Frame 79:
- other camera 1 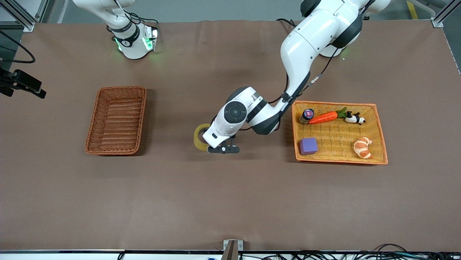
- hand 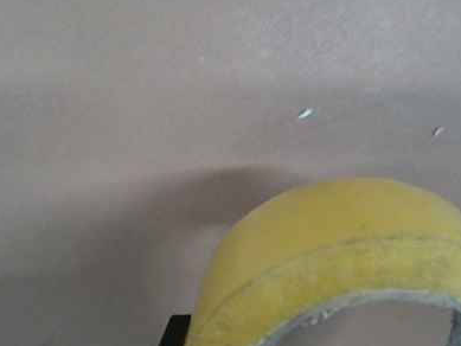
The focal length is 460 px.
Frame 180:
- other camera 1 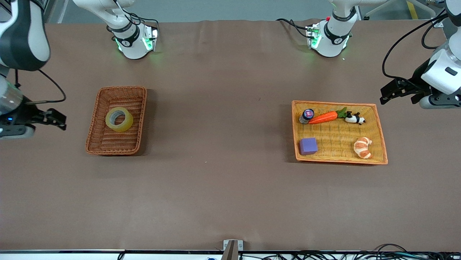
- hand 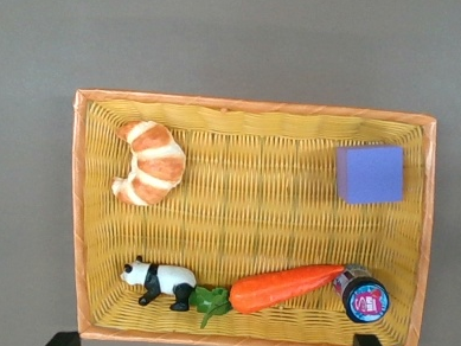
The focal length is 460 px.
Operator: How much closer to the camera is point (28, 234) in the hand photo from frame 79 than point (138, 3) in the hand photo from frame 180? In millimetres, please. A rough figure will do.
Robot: 364 millimetres
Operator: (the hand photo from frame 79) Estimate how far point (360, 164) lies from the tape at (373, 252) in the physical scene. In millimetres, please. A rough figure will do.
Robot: 112 millimetres
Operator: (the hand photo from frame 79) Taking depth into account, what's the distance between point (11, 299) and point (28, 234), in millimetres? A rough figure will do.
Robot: 29 millimetres
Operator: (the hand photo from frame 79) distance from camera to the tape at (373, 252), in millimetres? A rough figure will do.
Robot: 102 millimetres
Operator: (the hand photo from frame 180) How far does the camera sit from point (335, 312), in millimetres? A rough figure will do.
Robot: 569 millimetres
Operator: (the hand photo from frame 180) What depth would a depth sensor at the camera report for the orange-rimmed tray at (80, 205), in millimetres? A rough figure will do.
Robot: 515 millimetres
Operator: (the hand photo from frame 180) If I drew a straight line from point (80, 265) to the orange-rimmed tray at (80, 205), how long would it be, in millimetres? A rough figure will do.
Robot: 70 millimetres
